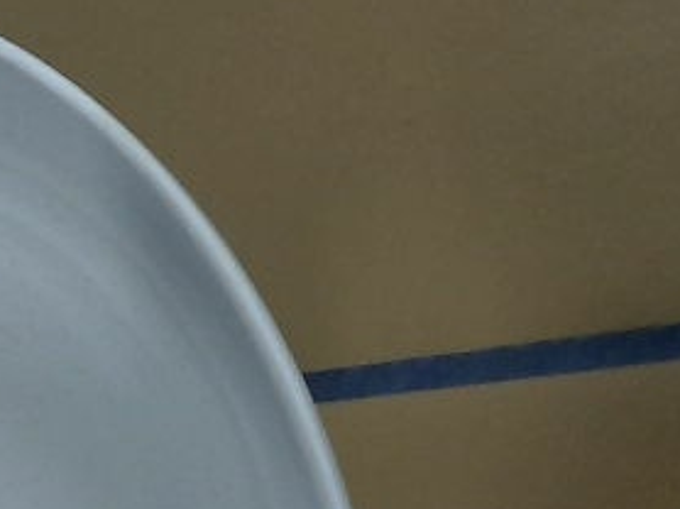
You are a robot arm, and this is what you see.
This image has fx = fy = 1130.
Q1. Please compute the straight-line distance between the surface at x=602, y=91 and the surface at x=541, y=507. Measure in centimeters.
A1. around 11.7 cm

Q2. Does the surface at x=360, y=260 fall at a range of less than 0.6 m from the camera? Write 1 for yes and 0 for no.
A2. 1

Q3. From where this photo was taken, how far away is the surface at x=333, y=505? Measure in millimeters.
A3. around 165 mm

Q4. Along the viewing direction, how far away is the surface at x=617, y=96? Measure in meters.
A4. around 0.320 m

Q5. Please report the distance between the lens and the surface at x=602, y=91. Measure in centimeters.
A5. around 32.2 cm

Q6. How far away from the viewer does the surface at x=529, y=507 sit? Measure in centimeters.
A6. around 32.5 cm

